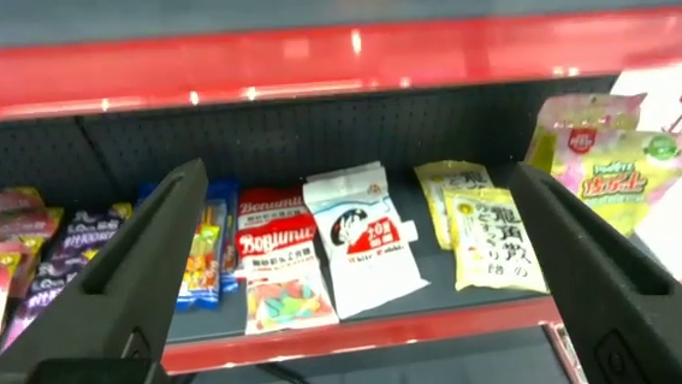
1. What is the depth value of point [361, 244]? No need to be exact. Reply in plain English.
The z-distance from the camera to point [361, 244] is 60 centimeters.
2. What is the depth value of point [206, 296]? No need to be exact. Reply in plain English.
The z-distance from the camera to point [206, 296] is 55 centimeters.
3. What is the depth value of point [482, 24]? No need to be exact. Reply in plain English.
The z-distance from the camera to point [482, 24] is 26 centimeters.
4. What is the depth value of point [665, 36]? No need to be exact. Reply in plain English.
The z-distance from the camera to point [665, 36] is 28 centimeters.
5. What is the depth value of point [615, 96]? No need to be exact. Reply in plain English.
The z-distance from the camera to point [615, 96] is 60 centimeters.
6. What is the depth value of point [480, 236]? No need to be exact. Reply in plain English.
The z-distance from the camera to point [480, 236] is 62 centimeters.
